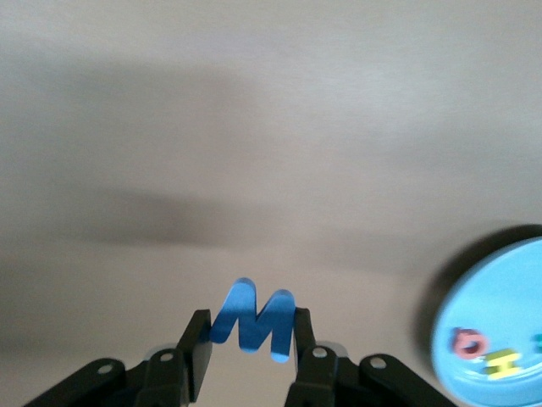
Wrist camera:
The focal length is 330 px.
Nearer to camera: pixel (170, 303), or pixel (71, 80)? Return JSON.
Answer:
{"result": "pixel (71, 80)"}
Nearer to camera: the blue plate at (508, 293), or pixel (36, 147)? Return JSON.
Answer:
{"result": "pixel (36, 147)"}
Nearer to camera: pixel (111, 354), or pixel (202, 333)? Return JSON.
Answer:
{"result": "pixel (202, 333)"}
What distance is there between the blue plate at (508, 293) and pixel (111, 354)? Use millimetres. Return JSON.
Answer:
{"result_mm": 377}
